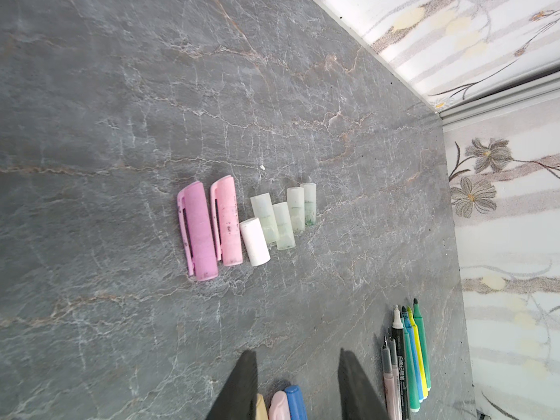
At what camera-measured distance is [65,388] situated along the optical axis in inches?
5.12

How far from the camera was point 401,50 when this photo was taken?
462 mm

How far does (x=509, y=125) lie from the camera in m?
0.61

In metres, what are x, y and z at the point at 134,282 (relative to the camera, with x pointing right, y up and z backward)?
(-0.079, -0.037, -0.153)

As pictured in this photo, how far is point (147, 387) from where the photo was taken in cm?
15.2

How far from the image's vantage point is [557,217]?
21.42 inches

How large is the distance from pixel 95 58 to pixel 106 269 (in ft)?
0.35

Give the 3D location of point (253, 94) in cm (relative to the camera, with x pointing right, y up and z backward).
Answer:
(-2.1, 9.1, -22.8)

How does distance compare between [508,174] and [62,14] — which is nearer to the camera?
[62,14]

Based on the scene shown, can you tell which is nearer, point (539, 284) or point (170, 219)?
point (170, 219)

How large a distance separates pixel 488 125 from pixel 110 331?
0.83 metres

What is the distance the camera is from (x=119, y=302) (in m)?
0.15

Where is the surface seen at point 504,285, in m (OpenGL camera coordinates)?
(0.547, -0.173, -0.611)

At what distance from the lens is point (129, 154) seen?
6.26 inches

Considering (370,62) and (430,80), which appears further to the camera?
(430,80)

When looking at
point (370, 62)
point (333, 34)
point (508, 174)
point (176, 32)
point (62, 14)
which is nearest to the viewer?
point (62, 14)

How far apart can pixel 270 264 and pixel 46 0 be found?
19.2 cm

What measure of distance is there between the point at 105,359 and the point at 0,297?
0.05 meters

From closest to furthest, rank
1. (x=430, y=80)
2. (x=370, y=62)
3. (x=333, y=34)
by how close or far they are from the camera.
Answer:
(x=333, y=34) < (x=370, y=62) < (x=430, y=80)

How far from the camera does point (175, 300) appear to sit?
166 millimetres

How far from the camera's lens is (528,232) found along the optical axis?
58.0cm

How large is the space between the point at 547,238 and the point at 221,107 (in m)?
0.74

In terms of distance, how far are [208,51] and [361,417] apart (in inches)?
8.69
